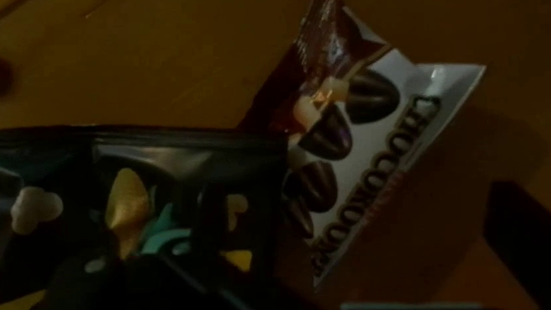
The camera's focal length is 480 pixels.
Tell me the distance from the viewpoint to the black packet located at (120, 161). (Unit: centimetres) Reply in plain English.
In camera coordinates, the black packet located at (120, 161) has a depth of 18.4 centimetres.
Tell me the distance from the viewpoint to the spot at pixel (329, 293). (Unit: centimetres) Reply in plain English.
In camera coordinates, the spot at pixel (329, 293) has a depth of 22.4 centimetres.
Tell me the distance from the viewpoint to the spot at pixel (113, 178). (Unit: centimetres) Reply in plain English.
In camera coordinates, the spot at pixel (113, 178) has a depth of 18.5 centimetres.
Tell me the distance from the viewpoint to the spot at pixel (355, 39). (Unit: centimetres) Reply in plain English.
In camera coordinates, the spot at pixel (355, 39) has a depth of 18.4 centimetres.
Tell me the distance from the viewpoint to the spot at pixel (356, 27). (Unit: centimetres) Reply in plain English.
In camera coordinates, the spot at pixel (356, 27) has a depth of 19.0 centimetres.
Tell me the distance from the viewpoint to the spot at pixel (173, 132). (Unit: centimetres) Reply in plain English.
In camera coordinates, the spot at pixel (173, 132) has a depth of 18.1 centimetres.
